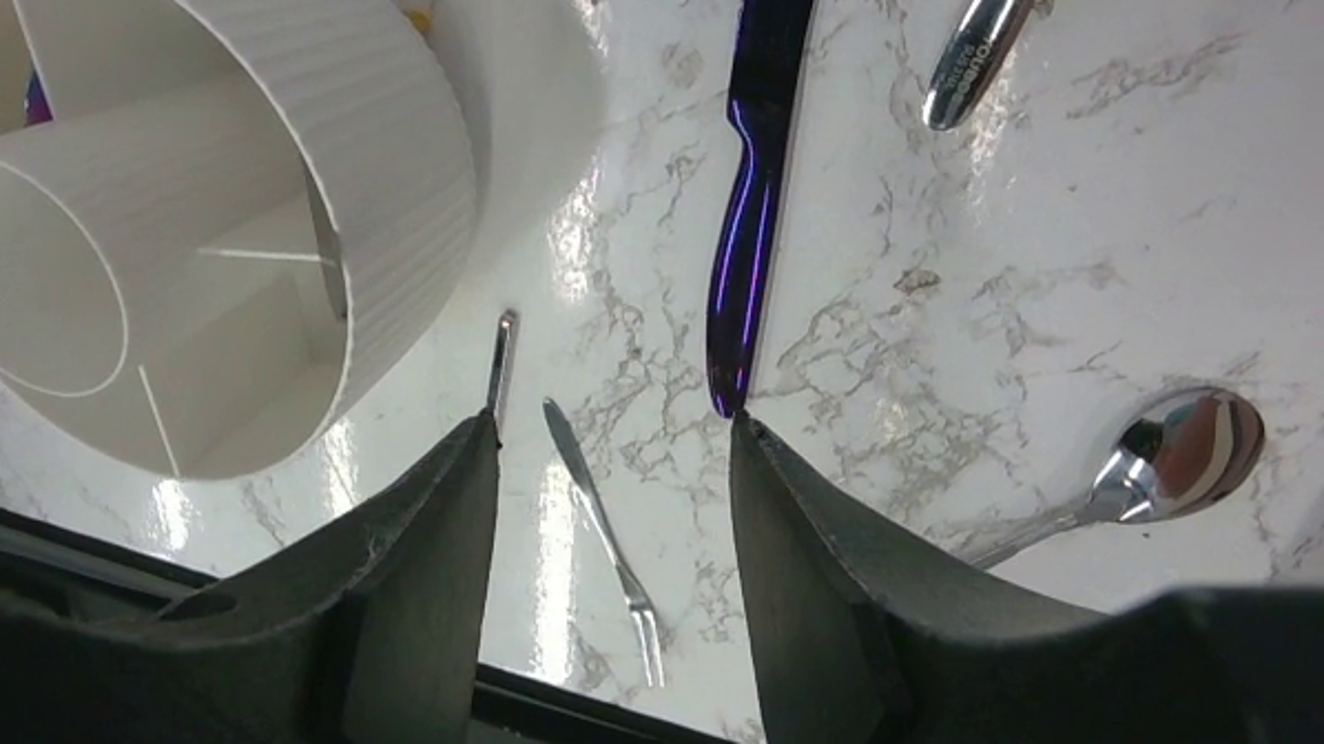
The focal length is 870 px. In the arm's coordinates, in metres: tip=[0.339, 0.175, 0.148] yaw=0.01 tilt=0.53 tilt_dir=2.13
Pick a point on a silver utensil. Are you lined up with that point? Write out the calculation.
Silver utensil: at (638, 603)
Going straight down, the gripper lands at: (739, 214)
Gap right in the picture: about -0.035 m
Gap up in the picture: about -0.171 m
Picture right, in the arm's axes = (cos(yaw), sin(yaw)) = (cos(0.01), sin(0.01)) = (1.000, 0.010)
Picture up, in the arm's axes = (-sin(yaw), cos(yaw)) = (-0.010, 1.000)
Move = gap right * picture right + gap up * picture up = -0.035 * (1.000, 0.010) + (-0.171) * (-0.010, 1.000) = (-0.033, -0.171) m
Target = tip + move = (0.339, 0.175) + (-0.033, -0.171) = (0.306, 0.004) m
Length of the move = sqrt((-0.033)^2 + (-0.171)^2) = 0.174 m
Lined up (within 0.02 m)? 0.174 >= 0.02, so no
